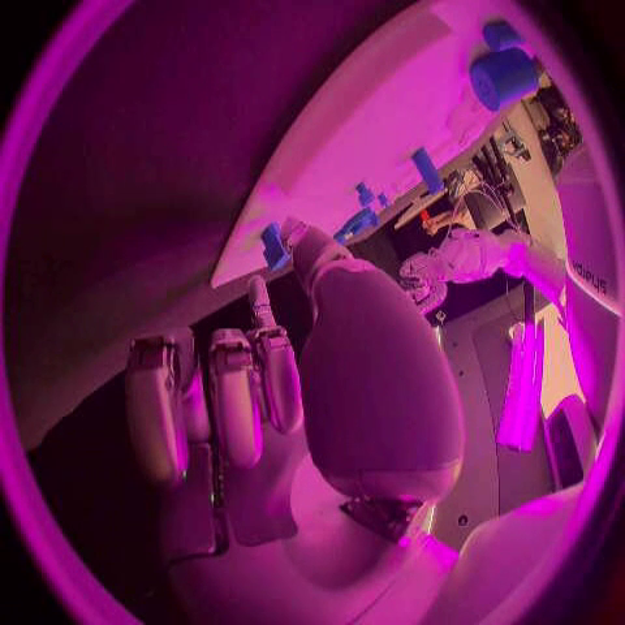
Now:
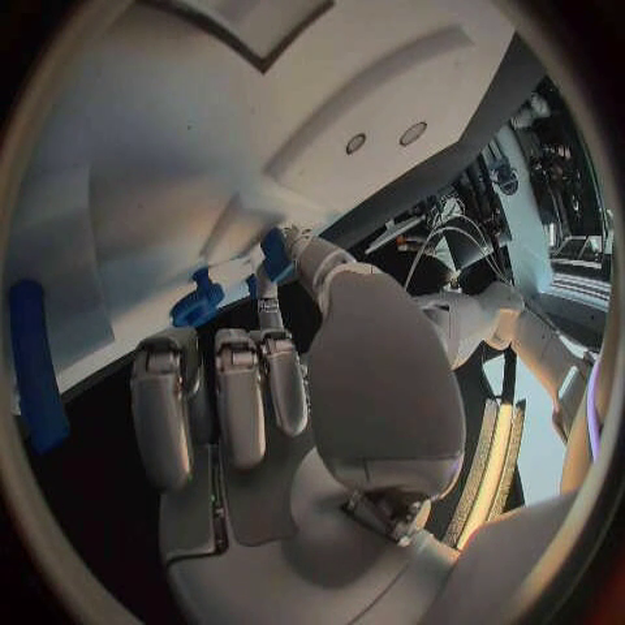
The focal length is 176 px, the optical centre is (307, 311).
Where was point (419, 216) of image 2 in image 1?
[443, 190]
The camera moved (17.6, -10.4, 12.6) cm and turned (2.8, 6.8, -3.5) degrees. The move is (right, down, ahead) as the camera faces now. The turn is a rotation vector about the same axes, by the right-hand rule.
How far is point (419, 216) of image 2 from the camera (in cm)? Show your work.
Same point in image 1: (443, 190)
Lens distortion: too large to triangulate
Depth by eye ≈ 120.1 cm
